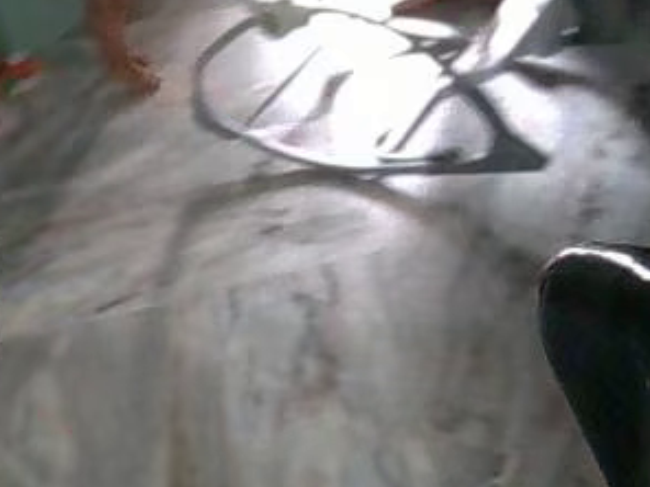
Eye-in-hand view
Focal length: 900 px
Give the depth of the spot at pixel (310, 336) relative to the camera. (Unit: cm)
approximately 113.3 cm
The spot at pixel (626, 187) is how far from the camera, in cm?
approximately 124.1 cm
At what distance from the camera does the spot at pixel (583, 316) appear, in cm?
approximately 9.9 cm
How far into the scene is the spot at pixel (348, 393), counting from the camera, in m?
approximately 1.050 m
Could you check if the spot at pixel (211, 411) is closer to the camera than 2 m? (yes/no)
yes
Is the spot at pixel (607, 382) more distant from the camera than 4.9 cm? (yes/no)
yes
